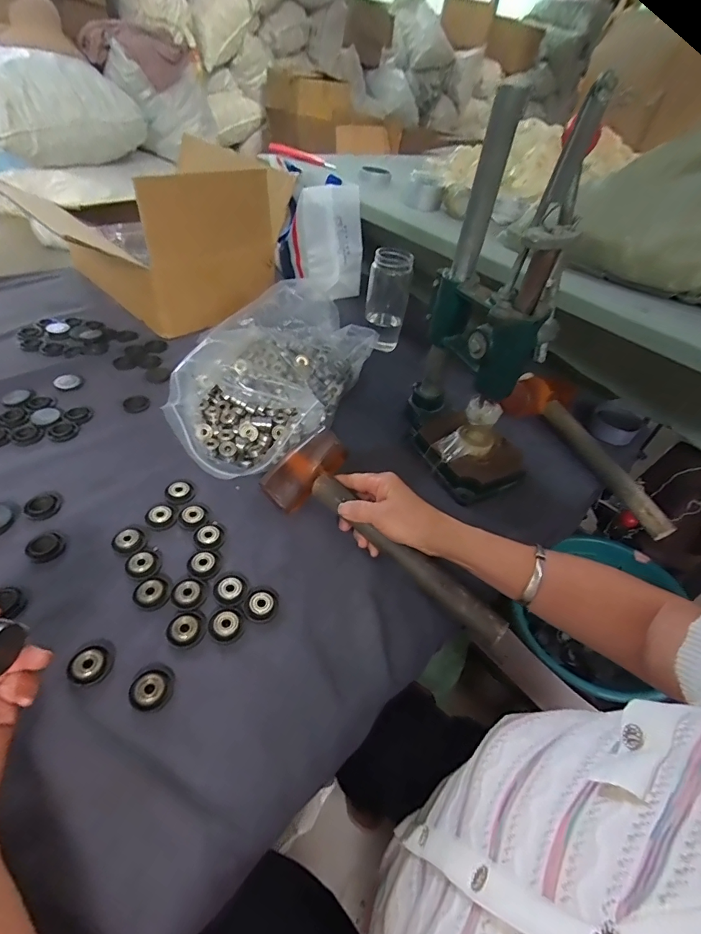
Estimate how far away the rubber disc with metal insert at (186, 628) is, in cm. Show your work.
Opposite edges: (166, 630), (202, 630)
Real size ≈ 3.2 cm
Apparent size = 202 - 166 = 36 px
Focal length ≈ 430 px
Depth = focal length × real size / apparent size = 430 × 3.2 / 36 = 38.2 cm
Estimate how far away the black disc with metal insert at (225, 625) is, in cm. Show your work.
Opposite edges: (208, 626), (242, 626)
Real size ≈ 3.1 cm
Apparent size = 242 - 208 = 34 px
Depth = focal length × real size / apparent size = 430 × 3.1 / 34 = 39.2 cm
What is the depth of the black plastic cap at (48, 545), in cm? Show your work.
Opposite edges: (25, 548), (66, 548)
Real size ≈ 4.1 cm
Apparent size = 66 - 25 = 41 px
Depth = focal length × real size / apparent size = 430 × 4.1 / 41 = 43.0 cm
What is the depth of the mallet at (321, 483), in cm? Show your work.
Opposite edges: (304, 441), (490, 644)
Real size ≈ 29.4 cm
Apparent size = √((490 - 304)² + (644 - 441)²) = 275 px
Depth = focal length × real size / apparent size = 430 × 29.4 / 275 = 46.0 cm
